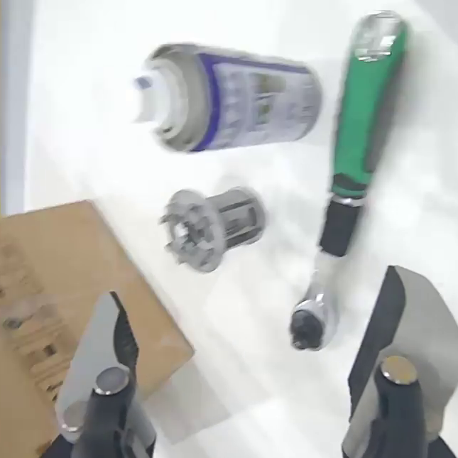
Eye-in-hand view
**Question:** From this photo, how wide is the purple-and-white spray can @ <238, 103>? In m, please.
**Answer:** It's about 0.044 metres across.

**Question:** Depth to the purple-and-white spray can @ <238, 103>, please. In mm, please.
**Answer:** Roughly 153 millimetres from the viewpoint.

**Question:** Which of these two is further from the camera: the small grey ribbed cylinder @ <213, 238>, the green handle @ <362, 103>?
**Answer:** The small grey ribbed cylinder lies farther out.

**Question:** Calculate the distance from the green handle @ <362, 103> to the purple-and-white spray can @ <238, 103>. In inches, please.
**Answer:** approx 2.5 inches

